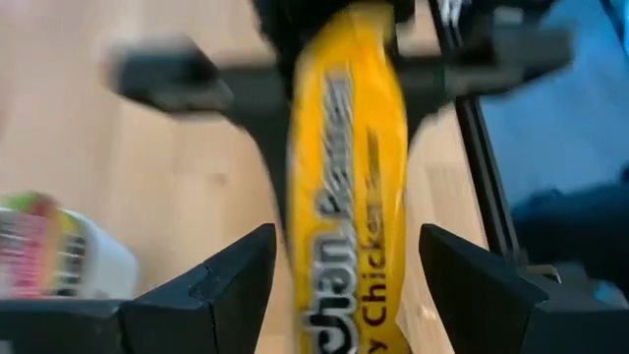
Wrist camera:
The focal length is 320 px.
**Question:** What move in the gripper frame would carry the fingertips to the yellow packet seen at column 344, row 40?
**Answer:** 0.1 inches left, 2.4 inches up, 0.2 inches forward

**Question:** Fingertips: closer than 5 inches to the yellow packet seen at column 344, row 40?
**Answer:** Yes

